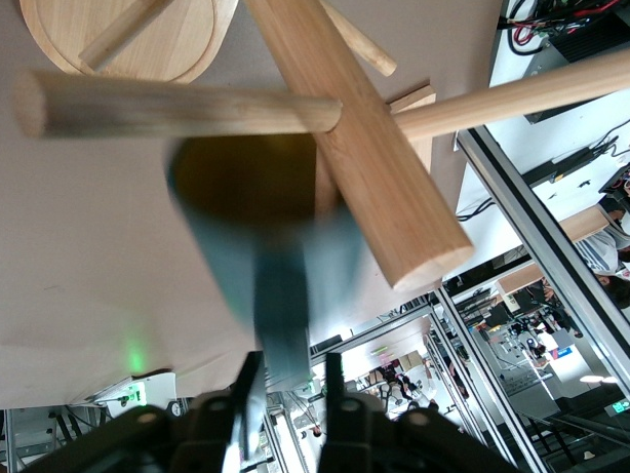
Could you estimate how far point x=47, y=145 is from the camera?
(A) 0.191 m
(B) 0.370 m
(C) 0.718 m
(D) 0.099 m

(B)

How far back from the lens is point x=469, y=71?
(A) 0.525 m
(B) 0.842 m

(A)

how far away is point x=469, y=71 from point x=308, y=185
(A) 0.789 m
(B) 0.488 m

(B)

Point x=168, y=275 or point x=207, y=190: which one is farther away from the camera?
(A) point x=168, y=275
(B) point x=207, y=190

(A)

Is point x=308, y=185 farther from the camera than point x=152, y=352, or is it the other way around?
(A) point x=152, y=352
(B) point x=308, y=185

(A)

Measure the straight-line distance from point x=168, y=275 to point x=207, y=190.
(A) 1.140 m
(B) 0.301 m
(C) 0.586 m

(C)

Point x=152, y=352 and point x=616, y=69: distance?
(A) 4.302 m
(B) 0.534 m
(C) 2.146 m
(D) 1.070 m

(D)

